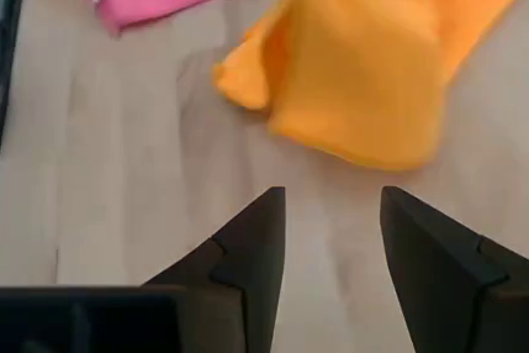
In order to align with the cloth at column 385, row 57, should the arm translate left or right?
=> right
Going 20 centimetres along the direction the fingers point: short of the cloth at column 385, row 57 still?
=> no
